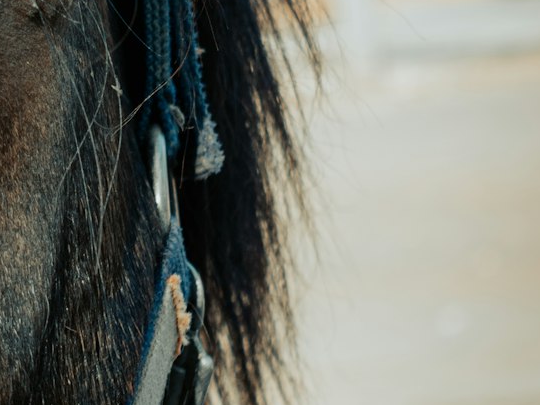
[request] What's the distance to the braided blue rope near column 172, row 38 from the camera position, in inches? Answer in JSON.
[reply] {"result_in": 25.6}
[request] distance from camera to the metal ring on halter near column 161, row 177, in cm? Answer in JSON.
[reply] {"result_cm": 64.2}
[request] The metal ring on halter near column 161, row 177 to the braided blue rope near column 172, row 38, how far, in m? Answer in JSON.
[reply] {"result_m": 0.053}
